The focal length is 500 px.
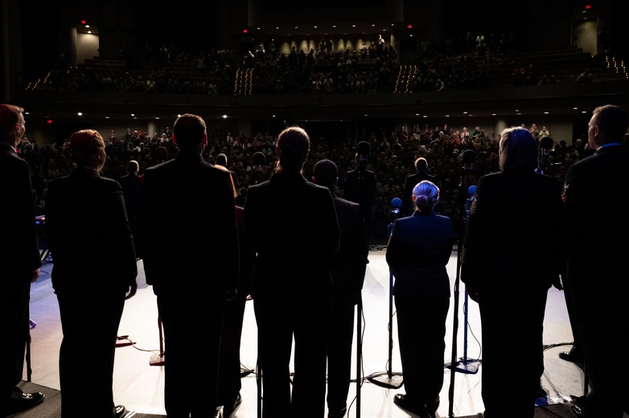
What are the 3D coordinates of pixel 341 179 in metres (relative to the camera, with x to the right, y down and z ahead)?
(0.71, -0.78, 13.38)

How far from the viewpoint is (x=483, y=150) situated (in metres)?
13.5

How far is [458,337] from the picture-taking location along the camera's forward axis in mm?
4714

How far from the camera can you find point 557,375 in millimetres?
3799

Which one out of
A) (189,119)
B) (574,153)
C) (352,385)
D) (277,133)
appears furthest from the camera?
(277,133)

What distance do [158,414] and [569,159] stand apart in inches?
512

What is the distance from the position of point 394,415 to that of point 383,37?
2390 cm

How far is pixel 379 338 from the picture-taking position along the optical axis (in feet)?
15.1

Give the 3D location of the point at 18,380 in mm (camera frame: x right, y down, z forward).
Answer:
(-1718, 994, 2898)

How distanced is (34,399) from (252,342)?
1.89 meters

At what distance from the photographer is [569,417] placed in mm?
2901

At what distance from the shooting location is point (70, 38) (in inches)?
880

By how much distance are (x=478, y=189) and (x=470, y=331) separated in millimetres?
2580

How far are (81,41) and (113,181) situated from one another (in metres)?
24.0

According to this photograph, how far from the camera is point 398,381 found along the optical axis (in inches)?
145

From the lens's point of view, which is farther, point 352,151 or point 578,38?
point 578,38

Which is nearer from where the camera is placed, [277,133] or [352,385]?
[352,385]

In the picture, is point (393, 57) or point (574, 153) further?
point (393, 57)

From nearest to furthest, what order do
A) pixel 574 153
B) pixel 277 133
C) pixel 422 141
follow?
pixel 574 153 → pixel 422 141 → pixel 277 133

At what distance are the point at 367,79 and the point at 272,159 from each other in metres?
6.17

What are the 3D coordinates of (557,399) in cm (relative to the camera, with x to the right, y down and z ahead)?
(158, 124, 341)

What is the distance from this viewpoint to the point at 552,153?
13845 millimetres

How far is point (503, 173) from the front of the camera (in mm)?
2612
